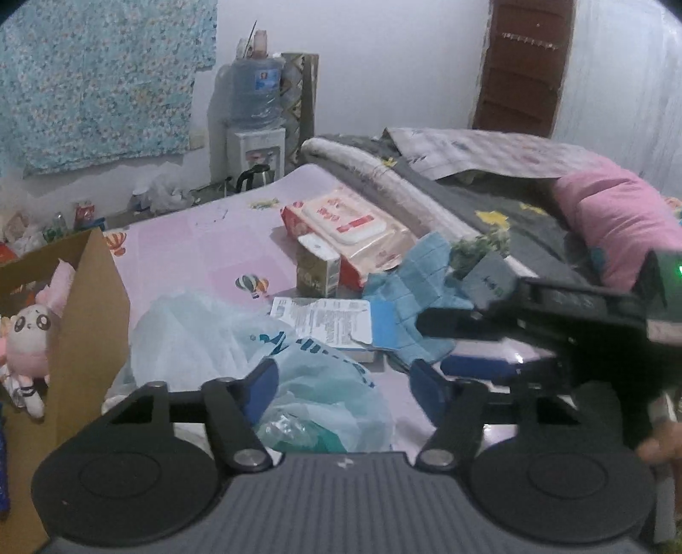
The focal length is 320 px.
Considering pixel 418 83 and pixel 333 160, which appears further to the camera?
pixel 418 83

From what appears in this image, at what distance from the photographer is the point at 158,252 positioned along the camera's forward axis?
43.1 cm

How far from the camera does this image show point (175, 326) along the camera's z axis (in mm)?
178

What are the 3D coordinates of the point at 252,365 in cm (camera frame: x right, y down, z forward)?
(-5.6, 4.7, 18.5)

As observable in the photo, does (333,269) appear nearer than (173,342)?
No

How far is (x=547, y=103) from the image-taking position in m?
1.77

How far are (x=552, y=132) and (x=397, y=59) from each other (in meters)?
1.34

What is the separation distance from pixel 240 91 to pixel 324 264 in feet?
4.81

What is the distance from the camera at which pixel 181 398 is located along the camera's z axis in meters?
0.08

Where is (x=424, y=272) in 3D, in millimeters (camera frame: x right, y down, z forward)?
(93, -19, 359)

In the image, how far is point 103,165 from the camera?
1.21 metres

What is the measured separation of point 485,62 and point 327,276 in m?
2.82

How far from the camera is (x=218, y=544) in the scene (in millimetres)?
35

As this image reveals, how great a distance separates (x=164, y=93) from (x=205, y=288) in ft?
4.85

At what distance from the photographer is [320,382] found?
0.610 ft

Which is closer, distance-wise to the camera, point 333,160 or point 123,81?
point 333,160

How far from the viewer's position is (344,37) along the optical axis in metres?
1.45

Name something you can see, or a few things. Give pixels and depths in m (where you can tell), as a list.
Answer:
- flat printed packet (323, 319): 0.321 m
- pale plastic bag (255, 341): 0.205 m
- rolled grey blanket (426, 187): 0.505 m
- pink pillow (613, 222): 0.378 m
- water dispenser (255, 123)
